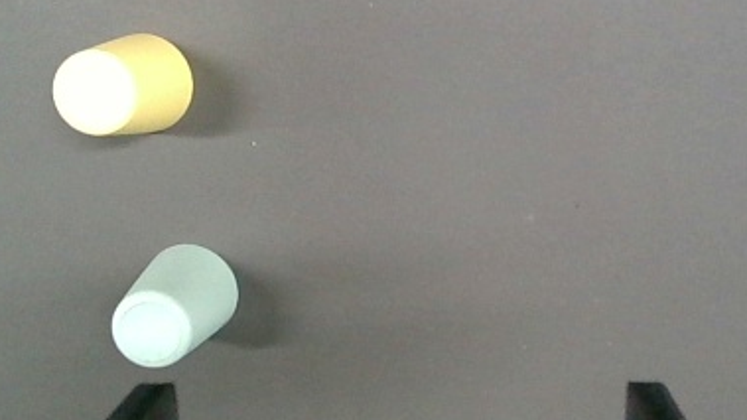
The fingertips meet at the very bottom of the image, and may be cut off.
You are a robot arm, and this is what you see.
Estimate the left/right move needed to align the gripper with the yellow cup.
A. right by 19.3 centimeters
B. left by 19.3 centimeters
B. left by 19.3 centimeters
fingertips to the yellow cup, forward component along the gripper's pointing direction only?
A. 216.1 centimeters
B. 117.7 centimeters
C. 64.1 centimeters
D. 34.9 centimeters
D. 34.9 centimeters
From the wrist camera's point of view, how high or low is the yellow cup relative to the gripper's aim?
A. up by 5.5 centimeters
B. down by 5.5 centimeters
A. up by 5.5 centimeters
